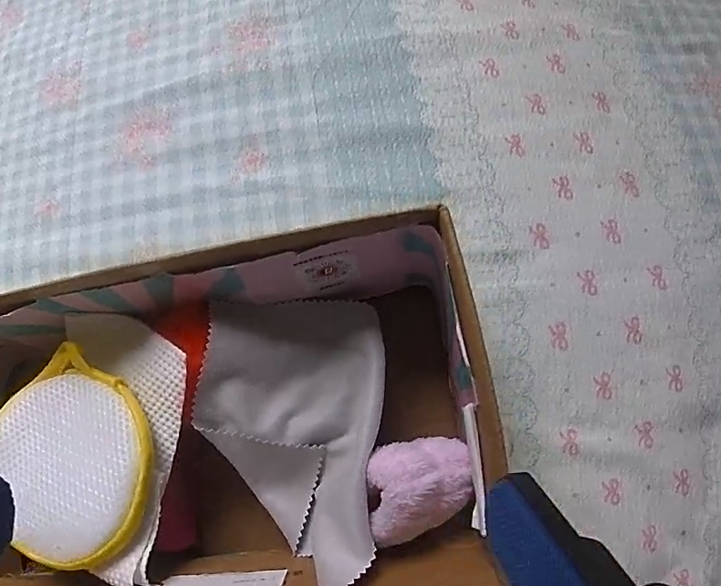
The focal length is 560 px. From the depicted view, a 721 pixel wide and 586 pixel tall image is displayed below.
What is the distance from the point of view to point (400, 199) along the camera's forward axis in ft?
1.024

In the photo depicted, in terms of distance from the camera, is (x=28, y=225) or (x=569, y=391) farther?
(x=28, y=225)

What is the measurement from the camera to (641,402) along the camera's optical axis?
26.5 cm

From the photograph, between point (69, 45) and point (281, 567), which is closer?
point (281, 567)

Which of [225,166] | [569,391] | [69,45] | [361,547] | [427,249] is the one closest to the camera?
[361,547]

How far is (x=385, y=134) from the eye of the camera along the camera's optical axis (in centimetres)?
32.3

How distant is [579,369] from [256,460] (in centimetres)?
17.0

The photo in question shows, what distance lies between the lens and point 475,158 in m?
0.312

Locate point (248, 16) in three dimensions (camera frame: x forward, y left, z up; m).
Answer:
(0.360, 0.071, 0.198)

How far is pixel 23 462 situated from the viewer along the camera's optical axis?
0.228 meters

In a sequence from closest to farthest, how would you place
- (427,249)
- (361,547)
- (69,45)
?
(361,547)
(427,249)
(69,45)

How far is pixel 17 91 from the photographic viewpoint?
0.379 meters

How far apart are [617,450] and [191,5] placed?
0.407 meters

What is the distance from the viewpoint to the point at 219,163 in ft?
1.089

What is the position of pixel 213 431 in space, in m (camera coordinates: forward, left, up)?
(0.250, 0.068, -0.065)

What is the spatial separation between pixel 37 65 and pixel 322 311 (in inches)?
13.32

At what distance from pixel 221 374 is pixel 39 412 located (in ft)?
0.313

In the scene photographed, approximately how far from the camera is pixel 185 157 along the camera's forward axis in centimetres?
33.7

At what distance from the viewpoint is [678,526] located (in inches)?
9.56

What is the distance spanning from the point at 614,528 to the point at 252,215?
0.265 meters

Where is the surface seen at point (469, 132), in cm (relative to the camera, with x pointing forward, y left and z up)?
(31.6, -6.6, 9.3)

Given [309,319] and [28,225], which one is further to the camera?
[28,225]

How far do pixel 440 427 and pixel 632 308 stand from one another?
0.405 feet
